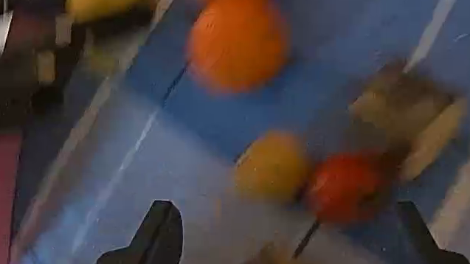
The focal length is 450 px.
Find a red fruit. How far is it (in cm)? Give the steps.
Position in the image: (347, 184)
Opposite edges: (308, 188), (384, 188)
Span in pixels = 384 - 308 = 76 px
True span: about 2.6 cm
Distance = focal length * true span / span in pixels = 450 * 2.6 / 76 = 15.4 cm
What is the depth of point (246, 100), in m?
0.197
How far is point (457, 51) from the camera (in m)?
0.168
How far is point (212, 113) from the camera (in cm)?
20.0
